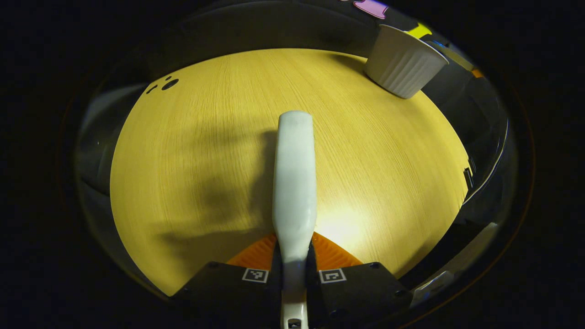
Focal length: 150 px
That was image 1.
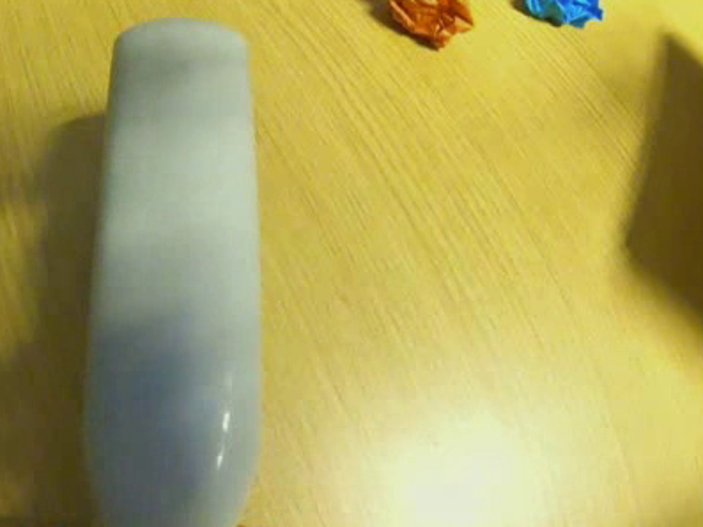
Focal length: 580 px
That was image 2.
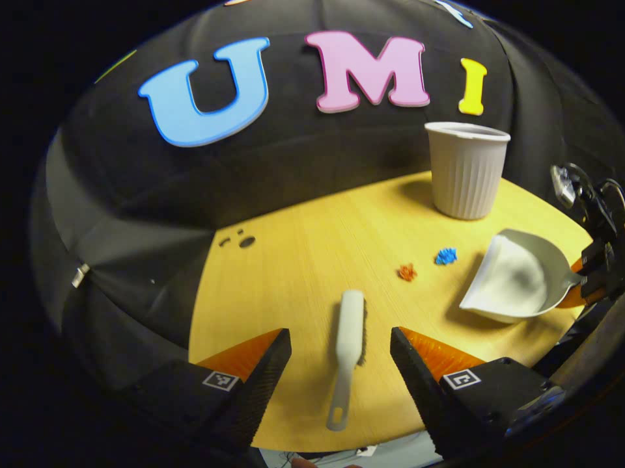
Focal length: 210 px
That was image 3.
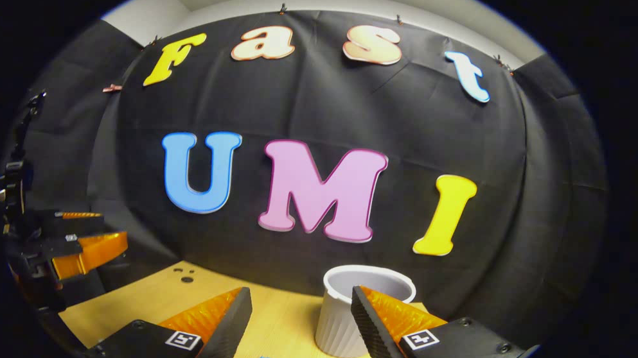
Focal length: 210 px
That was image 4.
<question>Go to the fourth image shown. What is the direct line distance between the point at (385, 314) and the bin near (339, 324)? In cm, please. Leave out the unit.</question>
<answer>35.5</answer>
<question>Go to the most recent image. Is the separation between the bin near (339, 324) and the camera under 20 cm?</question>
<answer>no</answer>
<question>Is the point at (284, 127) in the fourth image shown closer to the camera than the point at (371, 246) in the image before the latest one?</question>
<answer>no</answer>
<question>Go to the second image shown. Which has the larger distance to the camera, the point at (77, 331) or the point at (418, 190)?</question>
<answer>point at (418, 190)</answer>
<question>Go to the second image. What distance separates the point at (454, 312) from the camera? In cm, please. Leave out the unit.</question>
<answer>17.6</answer>
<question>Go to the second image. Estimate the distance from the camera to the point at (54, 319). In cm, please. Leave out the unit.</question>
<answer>14.2</answer>
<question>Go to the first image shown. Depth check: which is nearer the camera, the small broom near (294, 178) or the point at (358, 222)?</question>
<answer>small broom near (294, 178)</answer>
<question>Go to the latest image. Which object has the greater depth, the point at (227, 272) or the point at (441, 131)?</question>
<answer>point at (227, 272)</answer>
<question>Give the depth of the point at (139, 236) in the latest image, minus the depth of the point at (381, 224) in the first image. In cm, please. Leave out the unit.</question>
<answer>41.2</answer>
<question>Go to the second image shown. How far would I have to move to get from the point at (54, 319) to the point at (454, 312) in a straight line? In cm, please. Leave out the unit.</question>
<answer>12.0</answer>
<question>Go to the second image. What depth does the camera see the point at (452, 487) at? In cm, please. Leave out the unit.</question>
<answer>15.8</answer>
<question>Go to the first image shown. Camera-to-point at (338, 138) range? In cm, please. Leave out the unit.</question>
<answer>19.7</answer>
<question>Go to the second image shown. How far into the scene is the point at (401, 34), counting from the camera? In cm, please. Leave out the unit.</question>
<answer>21.1</answer>
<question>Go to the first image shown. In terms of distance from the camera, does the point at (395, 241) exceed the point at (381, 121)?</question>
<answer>no</answer>
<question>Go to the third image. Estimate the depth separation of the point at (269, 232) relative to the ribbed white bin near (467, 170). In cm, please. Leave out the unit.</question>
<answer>24.6</answer>
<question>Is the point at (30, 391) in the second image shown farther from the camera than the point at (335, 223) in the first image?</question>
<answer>no</answer>
